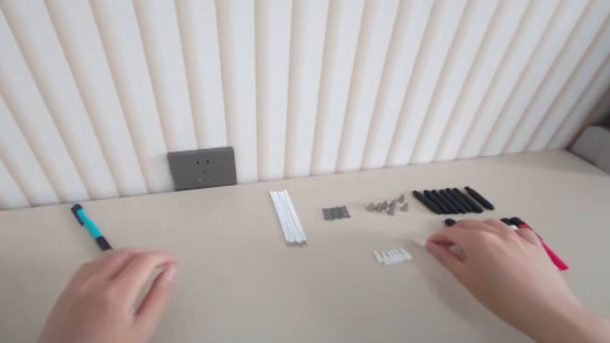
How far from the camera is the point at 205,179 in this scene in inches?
20.82

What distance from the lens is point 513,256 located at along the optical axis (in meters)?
0.392

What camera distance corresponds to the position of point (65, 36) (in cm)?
30.7

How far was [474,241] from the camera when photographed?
0.405m

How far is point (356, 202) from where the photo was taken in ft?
1.771

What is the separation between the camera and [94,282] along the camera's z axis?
30.3 cm

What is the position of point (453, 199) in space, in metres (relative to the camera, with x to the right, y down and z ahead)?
(0.192, 0.042, 0.557)

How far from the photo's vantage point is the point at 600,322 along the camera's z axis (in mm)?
360

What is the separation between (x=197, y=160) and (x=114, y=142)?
0.360 feet

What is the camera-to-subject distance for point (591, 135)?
2.182ft

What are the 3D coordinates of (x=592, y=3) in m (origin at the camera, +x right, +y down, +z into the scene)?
(0.340, -0.265, 0.444)

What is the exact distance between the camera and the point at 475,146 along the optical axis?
635 mm

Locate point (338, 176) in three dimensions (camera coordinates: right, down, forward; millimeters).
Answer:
(45, 6, 585)
